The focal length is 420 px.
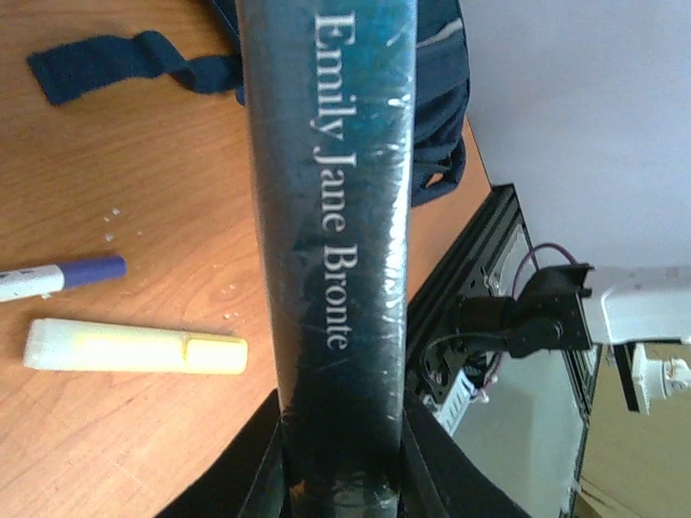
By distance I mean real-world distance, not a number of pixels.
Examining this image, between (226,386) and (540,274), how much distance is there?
33.1cm

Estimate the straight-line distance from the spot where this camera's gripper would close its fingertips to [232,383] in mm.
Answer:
199

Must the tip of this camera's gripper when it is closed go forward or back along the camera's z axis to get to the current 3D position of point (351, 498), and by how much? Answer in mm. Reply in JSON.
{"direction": "back", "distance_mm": 26}

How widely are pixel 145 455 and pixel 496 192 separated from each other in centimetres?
62.4

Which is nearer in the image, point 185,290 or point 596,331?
point 185,290

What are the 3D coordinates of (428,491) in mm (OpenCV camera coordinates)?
(12, 32, 58)

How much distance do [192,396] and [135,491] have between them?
5.5 centimetres

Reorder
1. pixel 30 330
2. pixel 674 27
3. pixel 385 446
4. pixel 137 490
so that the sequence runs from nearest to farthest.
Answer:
pixel 385 446 < pixel 30 330 < pixel 137 490 < pixel 674 27

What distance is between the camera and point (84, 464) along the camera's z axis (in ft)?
0.681

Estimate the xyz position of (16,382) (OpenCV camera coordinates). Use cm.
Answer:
(-14.9, 5.6, 19.1)

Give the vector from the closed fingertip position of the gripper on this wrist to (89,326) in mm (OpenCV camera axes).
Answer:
(-126, -2, 113)

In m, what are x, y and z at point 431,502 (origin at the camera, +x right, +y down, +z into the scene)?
(0.012, 0.033, 0.057)

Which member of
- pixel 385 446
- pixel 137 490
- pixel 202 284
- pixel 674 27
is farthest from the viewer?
pixel 674 27

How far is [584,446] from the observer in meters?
0.864

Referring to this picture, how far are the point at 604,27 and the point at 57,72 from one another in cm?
61.8

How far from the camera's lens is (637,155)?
1.950 feet

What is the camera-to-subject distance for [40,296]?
7.94 inches

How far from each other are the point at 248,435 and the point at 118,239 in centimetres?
19.9

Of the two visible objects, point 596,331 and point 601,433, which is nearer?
point 596,331

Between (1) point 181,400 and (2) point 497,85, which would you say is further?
(2) point 497,85

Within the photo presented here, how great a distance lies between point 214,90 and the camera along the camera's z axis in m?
0.286

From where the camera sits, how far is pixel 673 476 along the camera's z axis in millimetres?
2556

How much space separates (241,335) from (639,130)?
0.607 m

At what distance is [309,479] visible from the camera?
0.231 ft

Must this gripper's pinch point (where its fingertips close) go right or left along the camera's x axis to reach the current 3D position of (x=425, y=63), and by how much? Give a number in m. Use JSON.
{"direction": "right", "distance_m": 0.077}

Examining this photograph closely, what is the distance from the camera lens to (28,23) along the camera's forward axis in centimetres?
21.1

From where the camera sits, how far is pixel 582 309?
0.374 m
